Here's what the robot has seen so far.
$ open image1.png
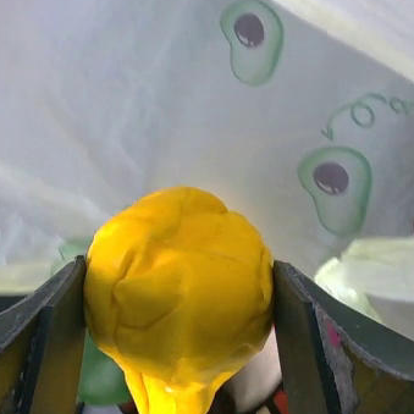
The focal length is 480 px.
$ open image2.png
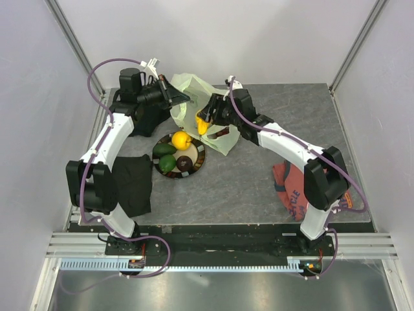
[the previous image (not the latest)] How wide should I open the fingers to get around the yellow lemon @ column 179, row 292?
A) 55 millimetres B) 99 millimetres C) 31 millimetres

A

